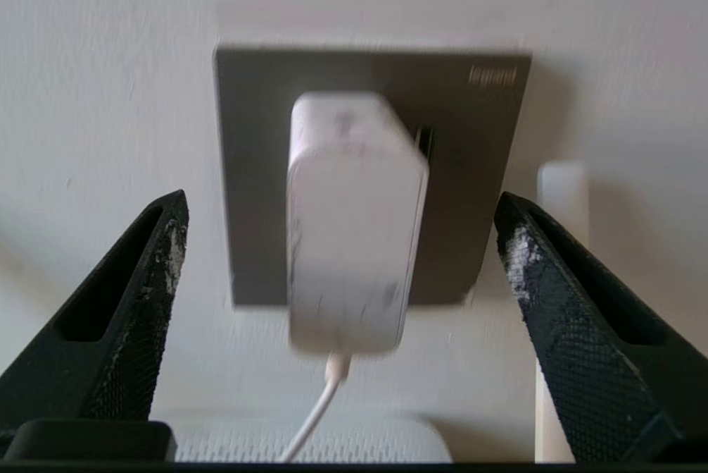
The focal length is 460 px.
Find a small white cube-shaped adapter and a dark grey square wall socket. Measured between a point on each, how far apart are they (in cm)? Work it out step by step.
Small white cube-shaped adapter: at (357, 165), depth ≈ 9.1 cm
Dark grey square wall socket: at (452, 91), depth ≈ 12.9 cm
Offset in the image plane ≈ 4.0 cm
Depth offset = 12.9 - 9.1 = 3.8 cm
Distance = √(offset in the image plane² + depth offset²) = √(4.0² + 3.8²) = 5.5 cm
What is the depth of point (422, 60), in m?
0.125
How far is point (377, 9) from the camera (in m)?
0.125
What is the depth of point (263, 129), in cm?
13.6
